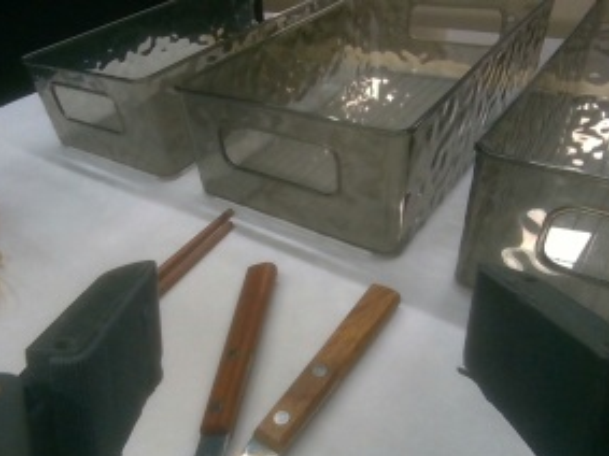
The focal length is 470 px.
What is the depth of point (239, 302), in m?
0.235
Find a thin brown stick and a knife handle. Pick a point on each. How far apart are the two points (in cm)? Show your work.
Thin brown stick: pixel (181, 263), depth ≈ 27.4 cm
Knife handle: pixel (332, 362), depth ≈ 19.9 cm
Difference in the image plane ≈ 8.8 cm
Depth difference = 27.4 - 19.9 = 7.5 cm
Total distance = sqrt(difference in the image plane^2 + depth difference^2) = sqrt(8.8^2 + 7.5^2) = 11.6 cm
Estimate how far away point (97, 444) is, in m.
0.070
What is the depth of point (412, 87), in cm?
42.5
